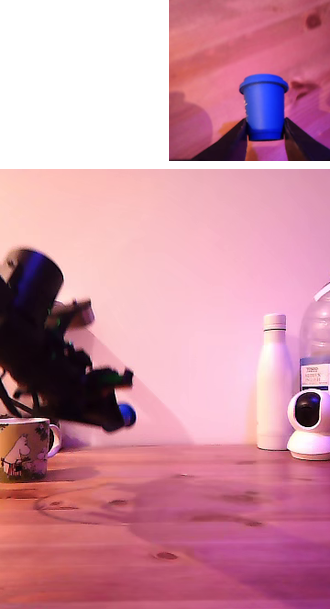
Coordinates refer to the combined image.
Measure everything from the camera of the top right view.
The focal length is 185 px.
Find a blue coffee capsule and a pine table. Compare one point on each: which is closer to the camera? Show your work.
Blue coffee capsule: pixel (263, 106), depth ≈ 11.3 cm
Pine table: pixel (187, 57), depth ≈ 26.5 cm
Comparison: 11.3 < 26.5
Answer: blue coffee capsule
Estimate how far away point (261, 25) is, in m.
0.31
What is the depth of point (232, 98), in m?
0.23
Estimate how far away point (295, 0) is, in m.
0.36
